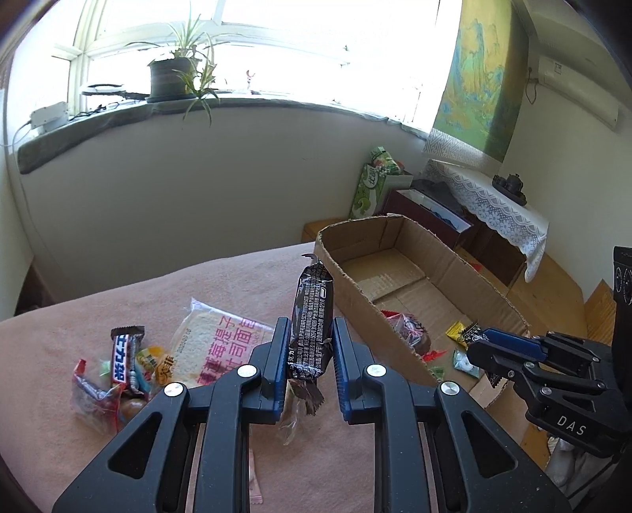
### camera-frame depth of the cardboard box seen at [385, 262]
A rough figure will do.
35cm or so.

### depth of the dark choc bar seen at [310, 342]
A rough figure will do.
10cm or so.

